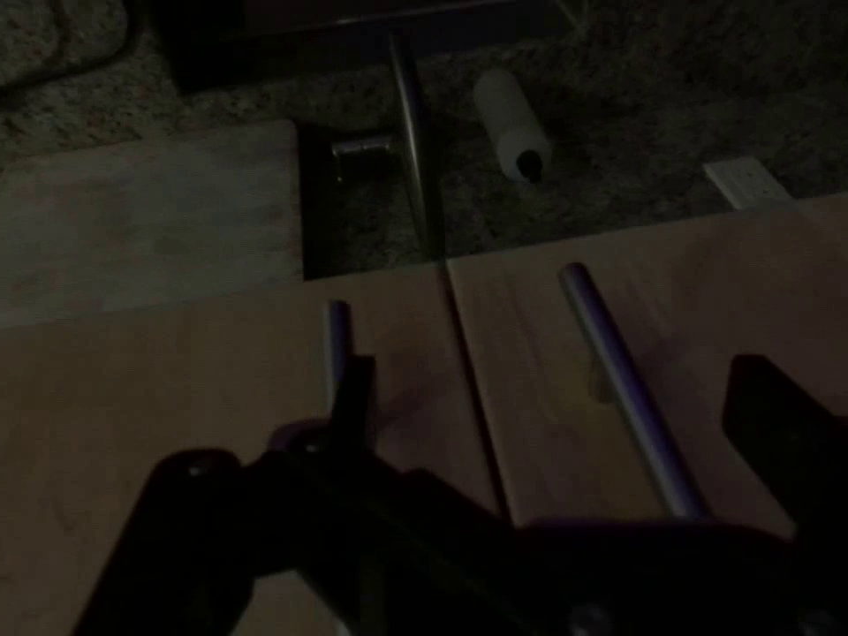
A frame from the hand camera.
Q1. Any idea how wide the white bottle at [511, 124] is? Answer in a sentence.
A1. The estimated width of the white bottle at [511, 124] is 2.3in.

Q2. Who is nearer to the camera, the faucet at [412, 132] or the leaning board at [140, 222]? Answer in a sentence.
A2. Looking at the faucet at [412, 132] and the leaning board at [140, 222], the camera sits closer to the faucet.

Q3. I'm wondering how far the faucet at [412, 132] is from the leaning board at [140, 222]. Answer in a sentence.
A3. The distance separating the leaning board at [140, 222] and the faucet at [412, 132] is roughly 15.1in.

